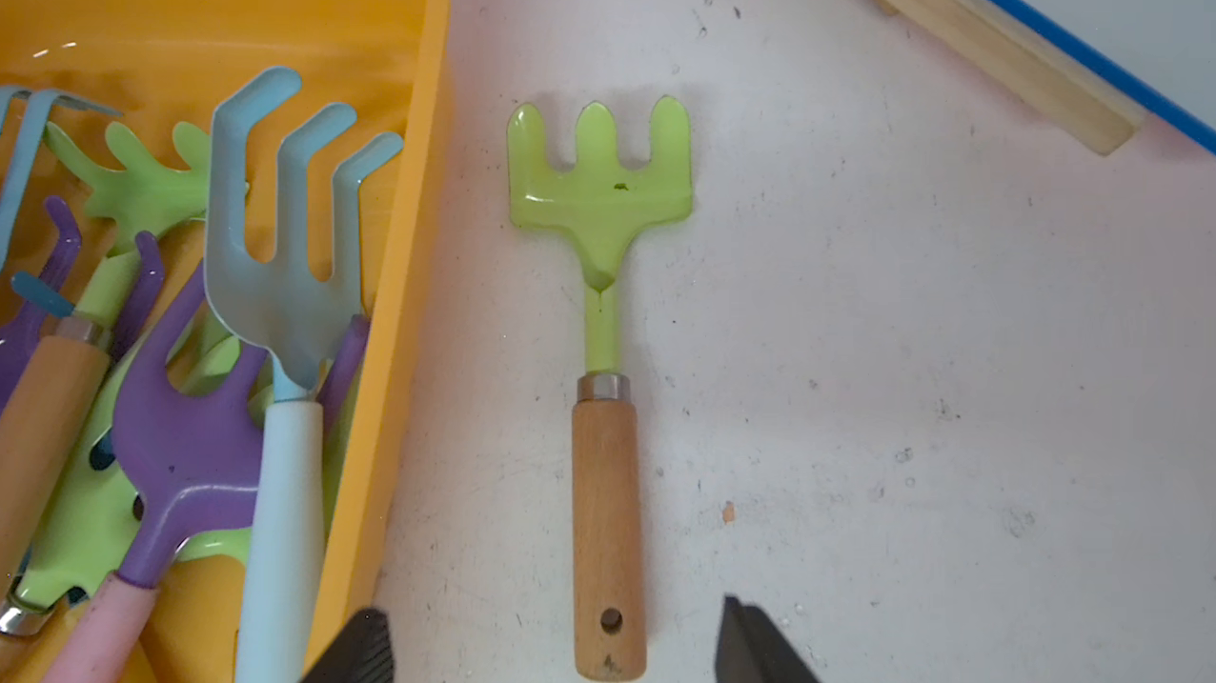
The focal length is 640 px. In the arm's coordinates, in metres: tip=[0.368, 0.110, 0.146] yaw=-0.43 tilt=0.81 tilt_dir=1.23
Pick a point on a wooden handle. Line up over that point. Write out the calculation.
Wooden handle: pixel (609, 543)
Spot straight below the gripper: (599, 581)
Gap right in the image ≈ 0.003 m
Gap up in the image ≈ 0.010 m
Image right, in the arm's axes = (cos(yaw), sin(yaw)) = (cos(-0.43), sin(-0.43)) = (0.909, -0.417)
Image up, in the arm's axes = (-sin(yaw), cos(yaw)) = (0.417, 0.909)
Move = gap right · image right + gap up · image up = 0.003 · (0.909, -0.417) + 0.010 · (0.417, 0.909) = (0.007, 0.008) m
New position = tip + move = (0.368, 0.110) + (0.007, 0.008) = (0.375, 0.118) m
Length of the move = √(0.007² + 0.008²) = 0.011 m
Lined up already (within 0.02 m)? 0.011 < 0.02, so yes
